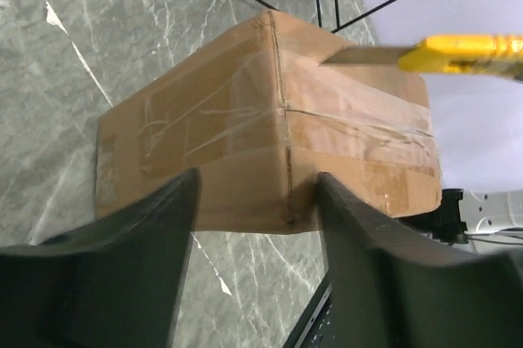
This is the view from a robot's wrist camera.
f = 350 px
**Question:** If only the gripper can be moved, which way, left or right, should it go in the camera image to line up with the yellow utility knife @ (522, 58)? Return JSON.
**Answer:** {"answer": "right"}

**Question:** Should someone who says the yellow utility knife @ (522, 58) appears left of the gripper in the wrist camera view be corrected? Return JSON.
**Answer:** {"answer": "yes"}

